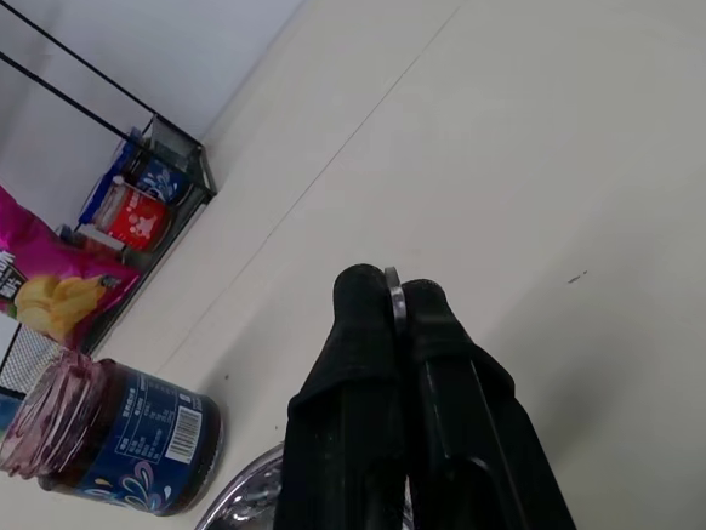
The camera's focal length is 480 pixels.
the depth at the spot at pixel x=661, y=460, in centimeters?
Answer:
10
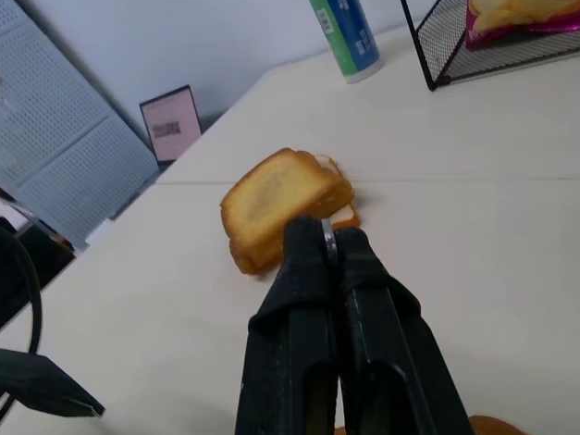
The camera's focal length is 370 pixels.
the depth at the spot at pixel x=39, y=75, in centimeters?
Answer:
122
